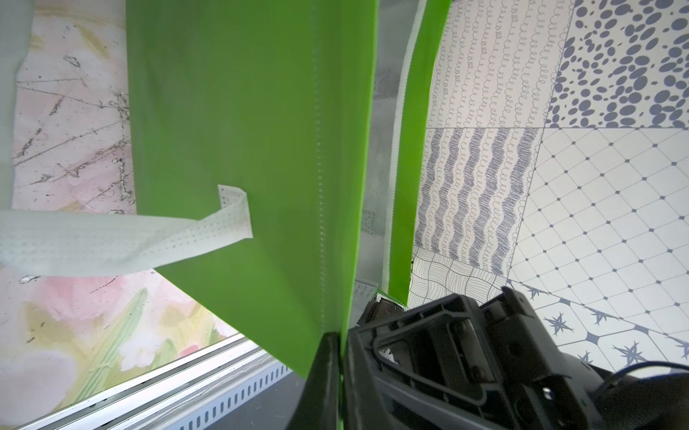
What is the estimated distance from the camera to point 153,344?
0.298 m

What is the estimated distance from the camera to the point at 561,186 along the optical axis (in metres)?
0.546

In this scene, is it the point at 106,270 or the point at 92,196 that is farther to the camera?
the point at 92,196

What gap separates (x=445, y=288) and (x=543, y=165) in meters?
0.400

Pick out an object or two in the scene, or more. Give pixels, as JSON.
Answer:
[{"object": "white strap", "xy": [112, 246]}]

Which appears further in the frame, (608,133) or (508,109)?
(508,109)

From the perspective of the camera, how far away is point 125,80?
23.3cm

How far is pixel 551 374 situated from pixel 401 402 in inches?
2.65

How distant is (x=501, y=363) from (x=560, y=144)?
624 millimetres

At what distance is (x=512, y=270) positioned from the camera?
0.618 meters

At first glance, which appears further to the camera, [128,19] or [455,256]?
[455,256]

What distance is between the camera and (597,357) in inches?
20.43

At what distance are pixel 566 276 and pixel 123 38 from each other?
32.96 inches

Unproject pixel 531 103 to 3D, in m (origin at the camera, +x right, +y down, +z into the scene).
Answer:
(0.457, -0.236, 0.576)

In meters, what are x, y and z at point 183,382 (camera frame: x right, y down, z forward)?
(-0.216, 0.226, 0.334)

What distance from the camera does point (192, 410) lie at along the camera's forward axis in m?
0.349

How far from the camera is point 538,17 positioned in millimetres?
561

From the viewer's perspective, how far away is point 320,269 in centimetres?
10.1
